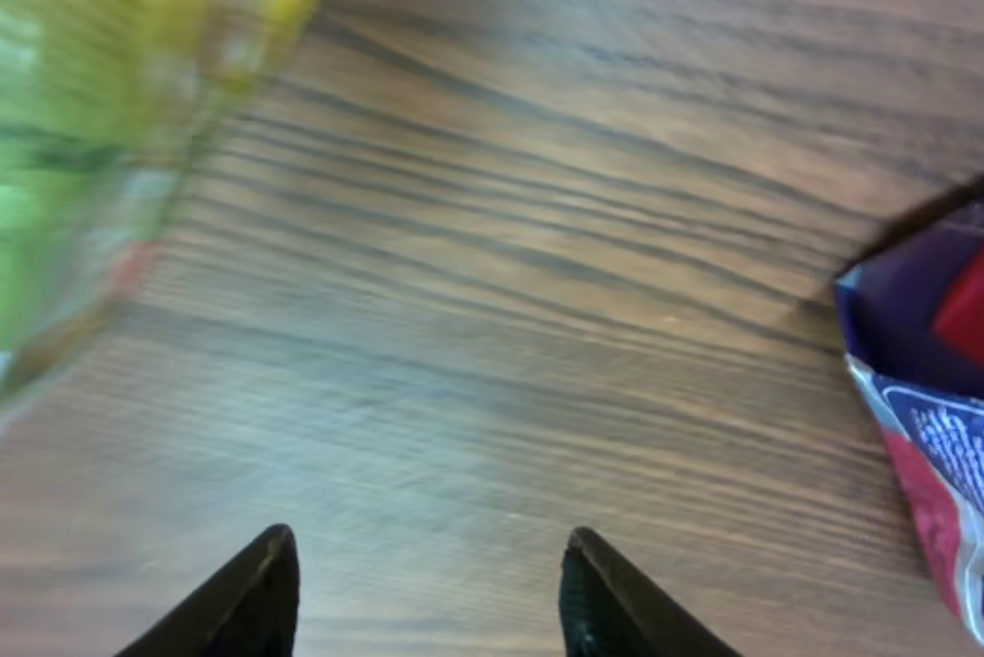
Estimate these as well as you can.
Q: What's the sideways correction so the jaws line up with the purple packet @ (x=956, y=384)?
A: The lateral shift required before the jaws line up with the purple packet @ (x=956, y=384) is 9.7 centimetres right.
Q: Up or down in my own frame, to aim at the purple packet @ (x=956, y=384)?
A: To aim directly at the purple packet @ (x=956, y=384), the end effector must shift, in its own camera frame, up.
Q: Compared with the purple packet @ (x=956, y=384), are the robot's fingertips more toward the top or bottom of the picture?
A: The robot's fingertips are closer to the bottom edge than the purple packet @ (x=956, y=384).
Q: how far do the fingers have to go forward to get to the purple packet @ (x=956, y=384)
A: Projected onto the approach axis, the distance from the fingertips to the purple packet @ (x=956, y=384) comes to 2.6 centimetres.
